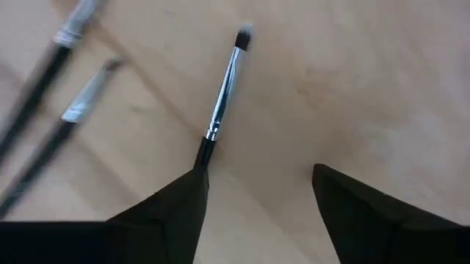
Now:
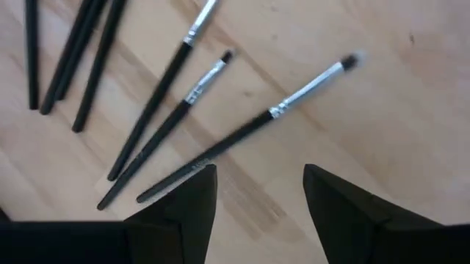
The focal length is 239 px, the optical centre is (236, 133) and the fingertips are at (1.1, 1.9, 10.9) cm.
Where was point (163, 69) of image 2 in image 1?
[30, 70]
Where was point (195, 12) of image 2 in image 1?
[72, 4]
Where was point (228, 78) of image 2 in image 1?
[117, 91]
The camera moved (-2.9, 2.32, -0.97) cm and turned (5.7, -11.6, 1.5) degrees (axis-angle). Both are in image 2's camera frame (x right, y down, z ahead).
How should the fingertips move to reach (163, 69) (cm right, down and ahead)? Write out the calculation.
Same point in image 1: (30, 70)
Lens distortion: small
With the camera's turn undone = (30, 70) rotated by (-5.7, 11.6, -1.5) degrees = (104, 105)
Parallax in x = 104 - 163 = -59 px
Pixels from centre = 104 - 236 = -132 px
Depth = (focal length × move right - pixels from centre × move ahead) / parallax = (239 × (-2.9) - (-132) × (-0.97)) / (-59) = (-693.1 - 128.04) / (-59) = -821.14 / (-59) = 13.9 cm
Right of the camera = (x - centre x) × depth / focal length = (163 - 236) × 13.9 / 239 = -4.2 cm
Down from the camera = (y - centre y) × depth / focal length = (69 - 133) × 13.9 / 239 = -3.7 cm
From the fingertips = (right, down, depth) - fingertips = (-4.2, -3.7, 13.9) - (1.1, 1.9, 10.9) = (-5.3, -5.6, 3.0) cm
Is that point where the fingertips would close? no
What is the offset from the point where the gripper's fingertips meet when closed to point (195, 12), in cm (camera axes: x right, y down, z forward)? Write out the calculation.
Same point in image 1: (72, 4)
Lens distortion: small
With the camera's turn undone = (72, 4) rotated by (-5.7, 11.6, -1.5) degrees = (138, 48)
Parallax in x = 138 - 195 = -57 px
Pixels from centre = 138 - 236 = -98 px
Depth = (focal length × move right - pixels from centre × move ahead) / parallax = (239 × (-2.9) - (-98) × (-0.97)) / (-57) = (-693.1 - 95.06) / (-57) = -788.16 / (-57) = 13.8 cm
Right of the camera = (x - centre x) × depth / focal length = (195 - 236) × 13.8 / 239 = -2.4 cm
Down from the camera = (y - centre y) × depth / focal length = (12 - 133) × 13.8 / 239 = -7.0 cm
From the fingertips = (right, down, depth) - fingertips = (-2.4, -7.0, 13.8) - (1.1, 1.9, 10.9) = (-3.5, -8.9, 2.9) cm
Is that point where the fingertips would close? no
